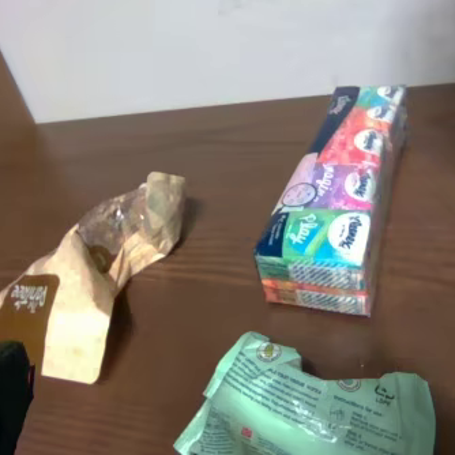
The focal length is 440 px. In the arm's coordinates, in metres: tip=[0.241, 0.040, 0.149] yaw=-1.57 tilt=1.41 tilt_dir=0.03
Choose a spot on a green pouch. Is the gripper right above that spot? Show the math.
Green pouch: pixel (308, 408)
Spot straight below the gripper: below the image
Error right in the image ≈ 0.010 m
Error up in the image ≈ 0.051 m
Image right, in the arm's axes = (cos(yaw), sin(yaw)) = (cos(-1.57), sin(-1.57)) = (0.001, -1.000)
Image up, in the arm's axes = (-sin(yaw), cos(yaw)) = (1.000, 0.001)
Move = error right · image right + error up · image up = 0.010 · (0.001, -1.000) + 0.051 · (1.000, 0.001) = (0.051, -0.010) m
New position = tip + move = (0.241, 0.040) + (0.051, -0.010) = (0.292, 0.030) m
Length of the move = √(0.051² + (-0.010)²) = 0.052 m
Lined up (within 0.02 m)? 0.052 ≥ 0.02, so no
